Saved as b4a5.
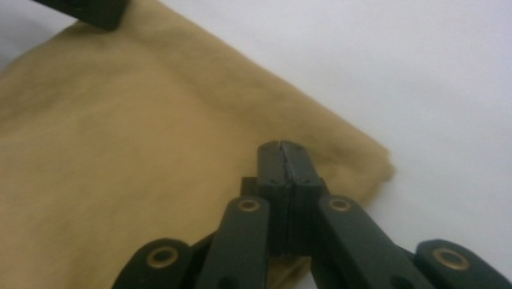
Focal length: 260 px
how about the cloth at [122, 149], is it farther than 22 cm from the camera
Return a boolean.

False

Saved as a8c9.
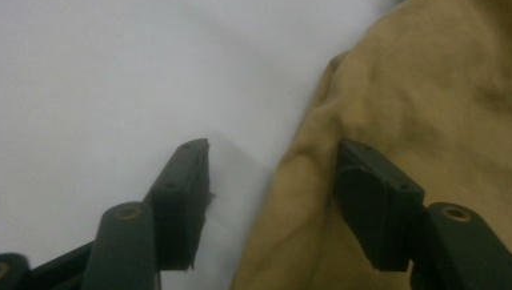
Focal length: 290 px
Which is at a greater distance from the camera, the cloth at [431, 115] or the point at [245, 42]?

point at [245, 42]

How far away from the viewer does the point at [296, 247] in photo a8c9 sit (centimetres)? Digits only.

8.8

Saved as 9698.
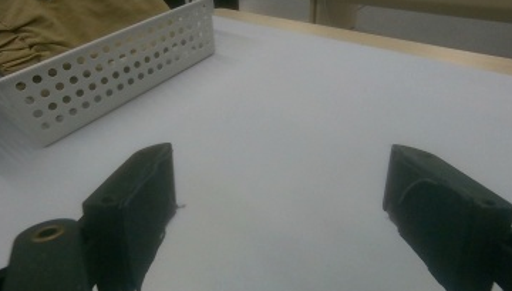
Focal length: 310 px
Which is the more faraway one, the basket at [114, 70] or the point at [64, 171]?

basket at [114, 70]

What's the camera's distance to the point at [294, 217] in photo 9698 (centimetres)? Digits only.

23.4

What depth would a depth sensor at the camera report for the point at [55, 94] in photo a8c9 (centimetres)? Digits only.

11.6

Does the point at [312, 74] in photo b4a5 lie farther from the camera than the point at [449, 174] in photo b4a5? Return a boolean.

True

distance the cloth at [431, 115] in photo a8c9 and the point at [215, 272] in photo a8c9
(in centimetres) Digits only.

9.0

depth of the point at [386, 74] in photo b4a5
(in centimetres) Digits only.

14.1

